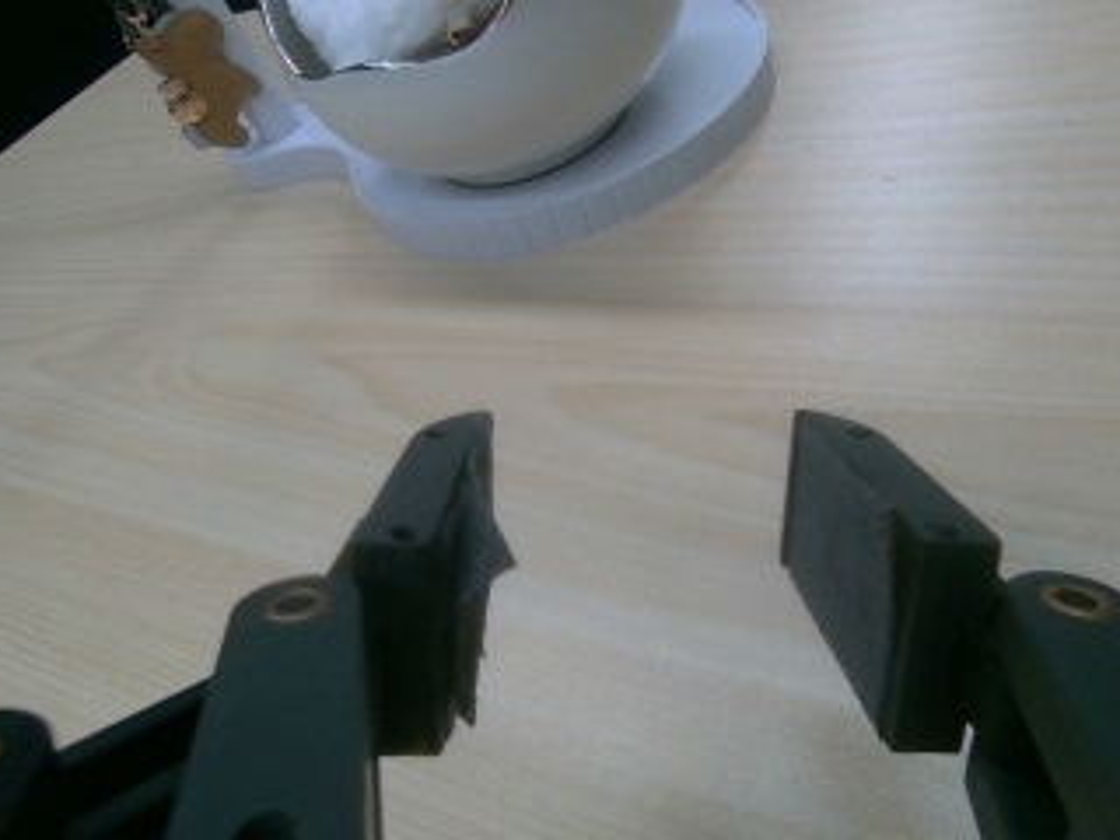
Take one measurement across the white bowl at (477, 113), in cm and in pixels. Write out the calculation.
Physical size: about 10.1 cm
Edge pixels: (299, 92), (635, 92)
Size in pixels = 635 - 299 = 336 px
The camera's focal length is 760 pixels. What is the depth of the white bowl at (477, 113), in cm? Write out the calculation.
Depth = focal length * physical size / size in pixels = 760 * 10.1 / 336 = 22.8 cm
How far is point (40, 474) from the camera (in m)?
0.260
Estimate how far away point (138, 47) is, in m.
0.313
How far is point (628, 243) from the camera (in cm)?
23.7
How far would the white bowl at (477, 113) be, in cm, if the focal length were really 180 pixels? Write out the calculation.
Depth = focal length * physical size / size in pixels = 180 * 10.1 / 336 = 5.4 cm
